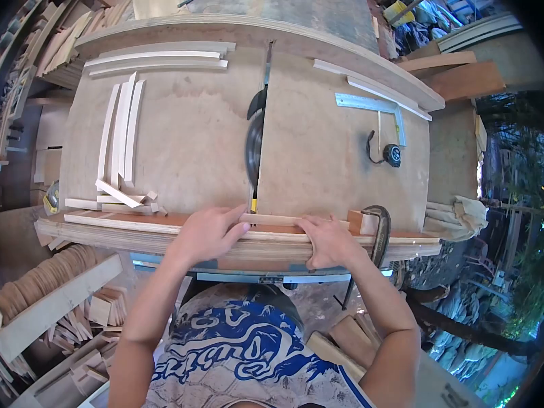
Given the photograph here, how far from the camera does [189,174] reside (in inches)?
17.97

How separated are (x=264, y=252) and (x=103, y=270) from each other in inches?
48.93

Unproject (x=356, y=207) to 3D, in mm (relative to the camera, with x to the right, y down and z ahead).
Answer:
(238, 8, 556)

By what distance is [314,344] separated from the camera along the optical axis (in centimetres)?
155.9

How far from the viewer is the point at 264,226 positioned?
0.478m

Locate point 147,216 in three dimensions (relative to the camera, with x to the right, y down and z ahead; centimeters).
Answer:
(-28.8, 2.8, 42.4)

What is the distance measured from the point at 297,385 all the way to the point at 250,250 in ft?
0.856

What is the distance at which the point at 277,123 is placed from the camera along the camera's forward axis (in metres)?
0.487

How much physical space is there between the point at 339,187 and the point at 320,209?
8.0cm

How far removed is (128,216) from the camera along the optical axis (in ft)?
1.320

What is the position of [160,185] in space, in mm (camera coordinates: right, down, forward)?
(-263, -46, 442)

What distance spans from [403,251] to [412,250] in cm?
4.7

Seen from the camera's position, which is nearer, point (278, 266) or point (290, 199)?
point (278, 266)

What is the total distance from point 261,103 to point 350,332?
1.979 m

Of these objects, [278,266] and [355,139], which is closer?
[278,266]

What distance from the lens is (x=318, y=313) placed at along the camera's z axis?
67.66 inches

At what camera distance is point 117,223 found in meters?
0.342

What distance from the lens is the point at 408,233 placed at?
0.623m

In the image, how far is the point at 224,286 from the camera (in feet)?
1.972

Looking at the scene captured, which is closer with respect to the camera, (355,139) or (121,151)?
(121,151)

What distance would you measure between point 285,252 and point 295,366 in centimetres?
22.6
